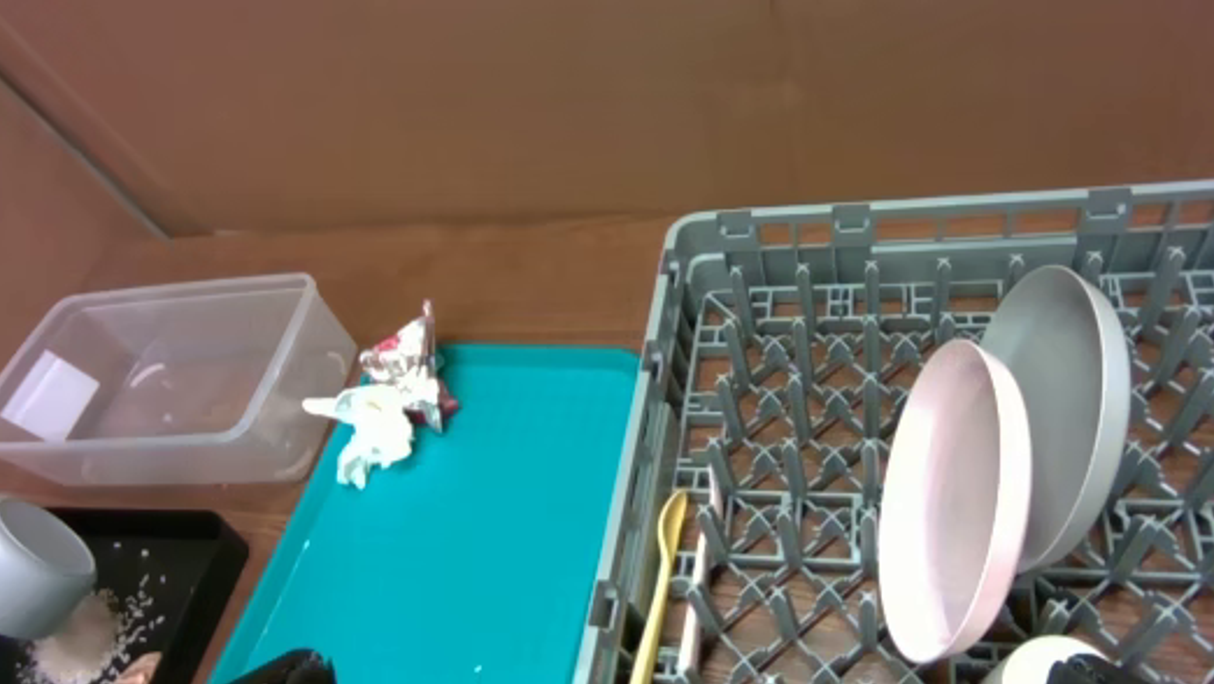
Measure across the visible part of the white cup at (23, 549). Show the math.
Real size ≈ 10.3 cm
Endpoints: (23, 501), (23, 638)
Size in the image = 638 - 501 = 137 px
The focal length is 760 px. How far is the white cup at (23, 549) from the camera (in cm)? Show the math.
Depth = focal length × real size / size in the image = 760 × 10.3 / 137 = 57.1 cm
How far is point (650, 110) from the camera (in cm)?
69.9
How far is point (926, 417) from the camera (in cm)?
49.3
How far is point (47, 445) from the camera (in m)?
0.671
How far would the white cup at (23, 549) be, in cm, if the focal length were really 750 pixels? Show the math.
Depth = focal length × real size / size in the image = 750 × 10.3 / 137 = 56.4 cm
